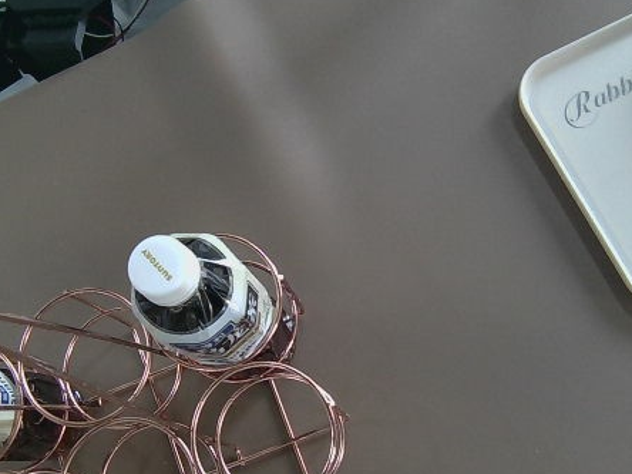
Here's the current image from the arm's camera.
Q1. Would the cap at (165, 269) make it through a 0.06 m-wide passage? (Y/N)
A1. Y

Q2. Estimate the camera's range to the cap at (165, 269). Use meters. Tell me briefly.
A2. Roughly 0.302 m.

